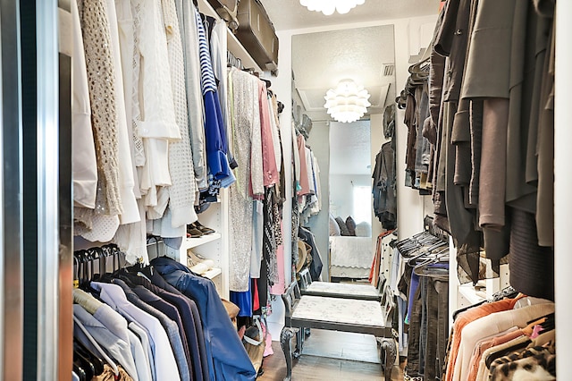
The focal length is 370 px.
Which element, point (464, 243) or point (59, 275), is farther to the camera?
point (464, 243)

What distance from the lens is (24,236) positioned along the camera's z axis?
546 millimetres

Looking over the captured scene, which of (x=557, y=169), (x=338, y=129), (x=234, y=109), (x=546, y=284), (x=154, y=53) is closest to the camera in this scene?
(x=557, y=169)

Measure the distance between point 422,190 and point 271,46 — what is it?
1402mm

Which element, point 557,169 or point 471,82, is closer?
point 557,169

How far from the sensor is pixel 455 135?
742mm

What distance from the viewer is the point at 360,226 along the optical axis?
9.00 ft

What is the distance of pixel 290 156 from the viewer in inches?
108

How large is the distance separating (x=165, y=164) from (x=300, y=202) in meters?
1.84

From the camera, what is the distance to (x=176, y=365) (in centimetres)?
109

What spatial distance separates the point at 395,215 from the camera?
103 inches

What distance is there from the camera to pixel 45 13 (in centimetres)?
55

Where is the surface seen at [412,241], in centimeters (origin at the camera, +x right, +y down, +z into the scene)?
(76, 30, 222)

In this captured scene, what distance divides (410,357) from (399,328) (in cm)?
45

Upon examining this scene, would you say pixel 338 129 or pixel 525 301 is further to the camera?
pixel 338 129

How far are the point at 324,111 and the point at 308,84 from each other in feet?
0.78

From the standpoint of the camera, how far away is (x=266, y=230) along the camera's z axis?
7.06 ft

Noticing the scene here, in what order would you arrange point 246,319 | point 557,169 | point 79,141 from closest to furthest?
point 557,169 < point 79,141 < point 246,319

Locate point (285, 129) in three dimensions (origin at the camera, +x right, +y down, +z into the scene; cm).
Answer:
(0, -46, 279)

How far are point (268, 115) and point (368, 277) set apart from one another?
1417mm

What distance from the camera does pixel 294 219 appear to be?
9.17 ft

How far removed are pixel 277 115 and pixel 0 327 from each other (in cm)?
212

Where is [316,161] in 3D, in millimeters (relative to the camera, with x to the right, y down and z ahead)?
(235, -222, 2830)
